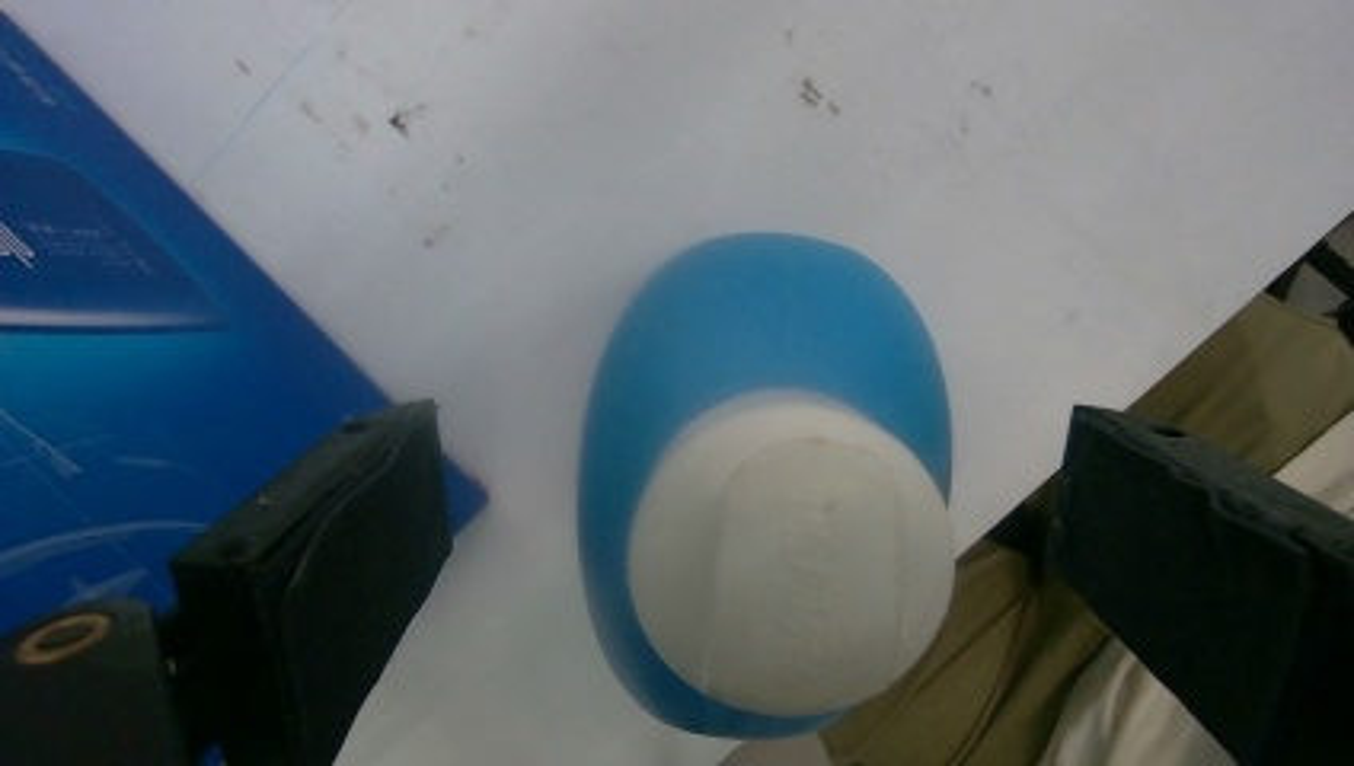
direction to move the blue box at pixel (x=177, y=381) to reach the white cap at pixel (x=793, y=537), left or right: right
toward the white cap at pixel (x=793, y=537), the camera-relative depth direction for the blue box at pixel (x=177, y=381): closer
Vertical direction in the photo, the white cap at pixel (x=793, y=537) to the blue box at pixel (x=177, y=381): up.
